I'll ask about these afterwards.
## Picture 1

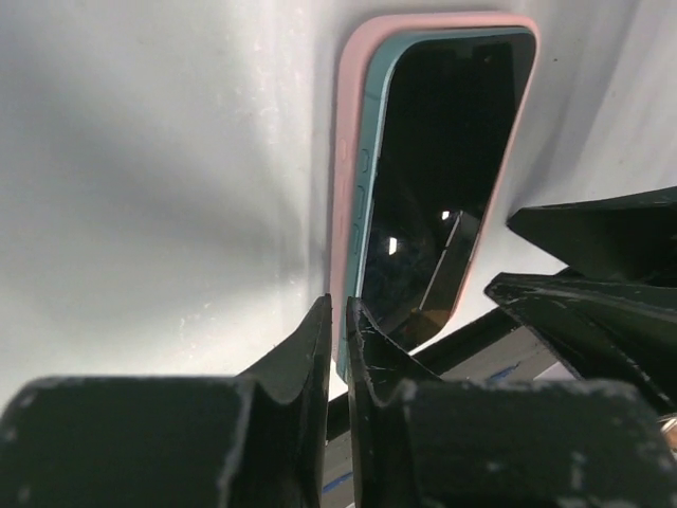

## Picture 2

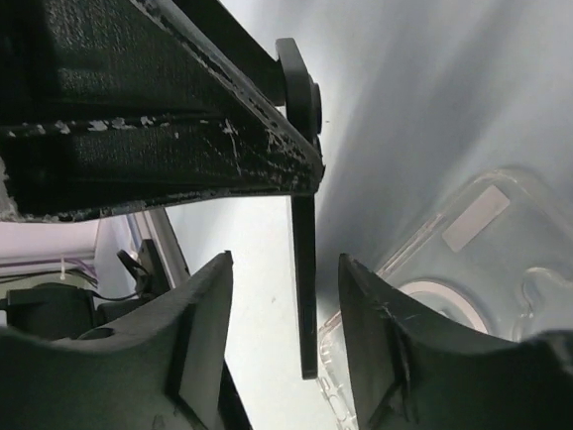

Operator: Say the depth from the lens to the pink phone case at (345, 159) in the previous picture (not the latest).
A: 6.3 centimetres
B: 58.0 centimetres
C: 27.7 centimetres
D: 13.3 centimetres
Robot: D
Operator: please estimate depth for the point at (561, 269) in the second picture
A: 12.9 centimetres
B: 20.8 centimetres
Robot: A
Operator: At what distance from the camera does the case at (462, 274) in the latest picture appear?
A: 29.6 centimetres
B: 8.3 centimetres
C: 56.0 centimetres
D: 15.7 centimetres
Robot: D
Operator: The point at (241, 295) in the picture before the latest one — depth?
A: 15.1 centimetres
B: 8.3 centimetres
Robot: A
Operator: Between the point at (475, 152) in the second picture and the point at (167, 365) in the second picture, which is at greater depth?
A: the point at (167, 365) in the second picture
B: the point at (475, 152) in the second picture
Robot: B
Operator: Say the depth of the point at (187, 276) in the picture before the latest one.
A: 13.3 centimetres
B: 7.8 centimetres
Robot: A
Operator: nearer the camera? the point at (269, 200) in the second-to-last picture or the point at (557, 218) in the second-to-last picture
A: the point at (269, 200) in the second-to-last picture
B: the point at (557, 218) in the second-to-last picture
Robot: A
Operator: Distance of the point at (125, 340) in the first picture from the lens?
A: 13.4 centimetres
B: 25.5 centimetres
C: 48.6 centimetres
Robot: A
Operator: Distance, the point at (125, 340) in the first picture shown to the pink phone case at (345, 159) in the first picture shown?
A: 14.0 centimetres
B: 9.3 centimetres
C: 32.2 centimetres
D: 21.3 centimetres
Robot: B
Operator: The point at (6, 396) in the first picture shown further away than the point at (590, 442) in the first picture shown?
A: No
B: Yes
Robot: B
